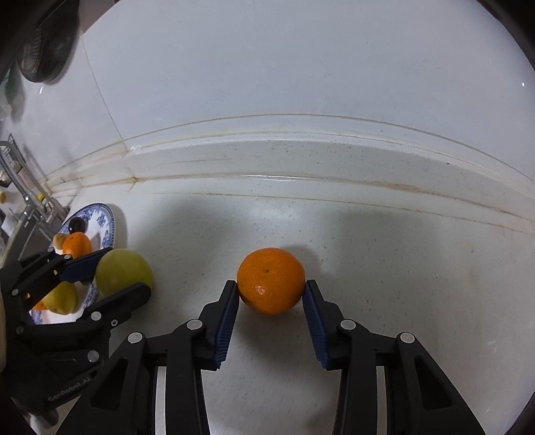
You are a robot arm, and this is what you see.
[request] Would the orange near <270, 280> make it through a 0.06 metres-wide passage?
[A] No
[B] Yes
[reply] [B] Yes
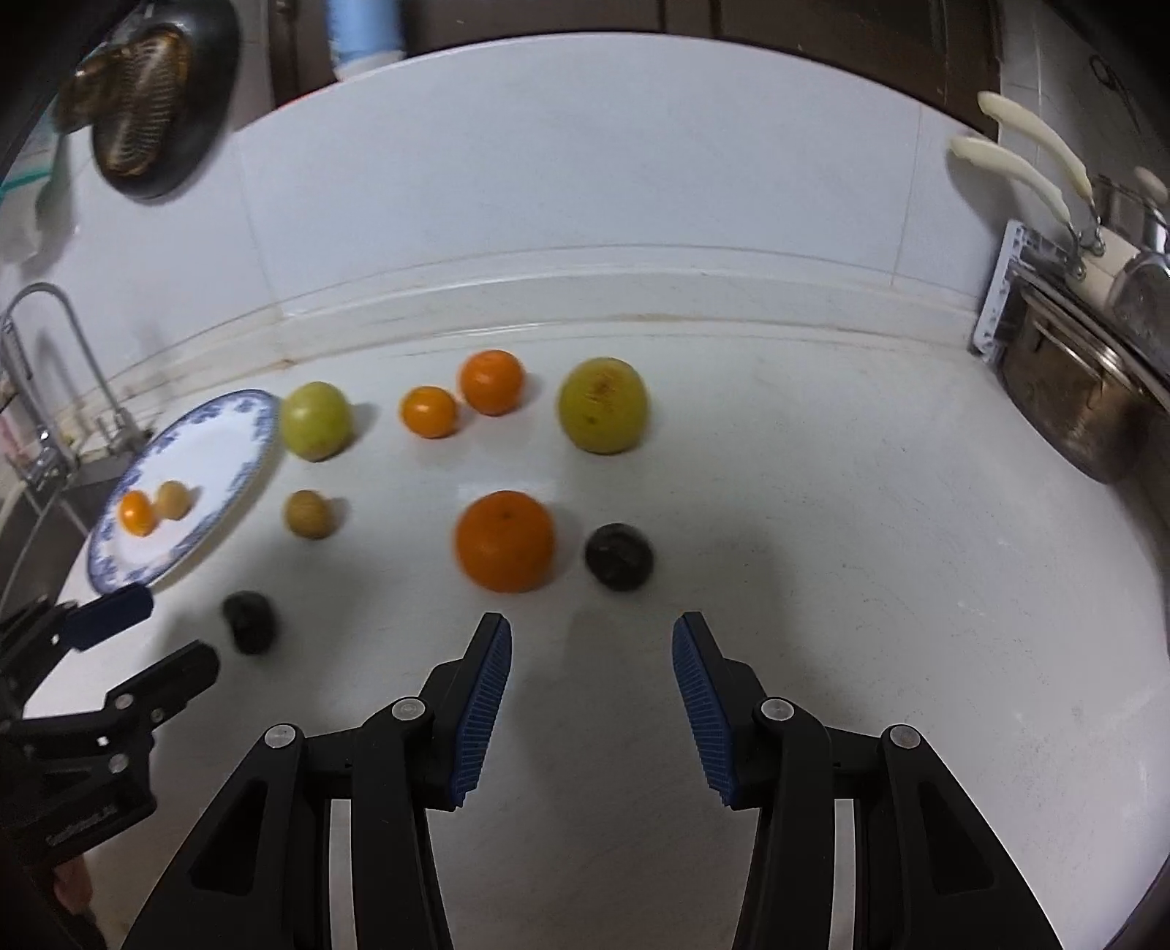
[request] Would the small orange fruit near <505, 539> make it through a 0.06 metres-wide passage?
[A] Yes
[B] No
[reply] [A] Yes
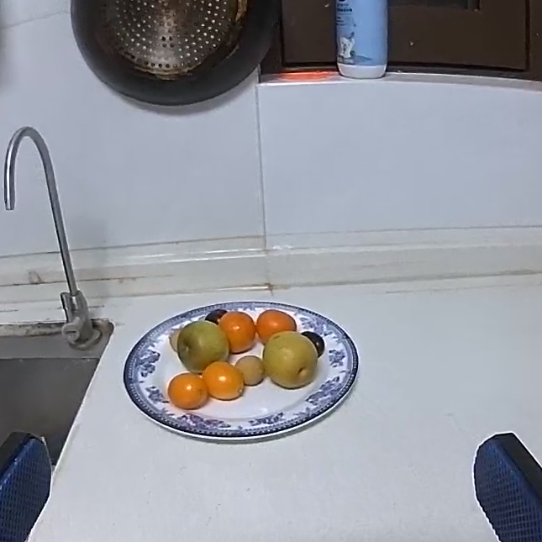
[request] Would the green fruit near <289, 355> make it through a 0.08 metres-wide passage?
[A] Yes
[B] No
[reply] [A] Yes
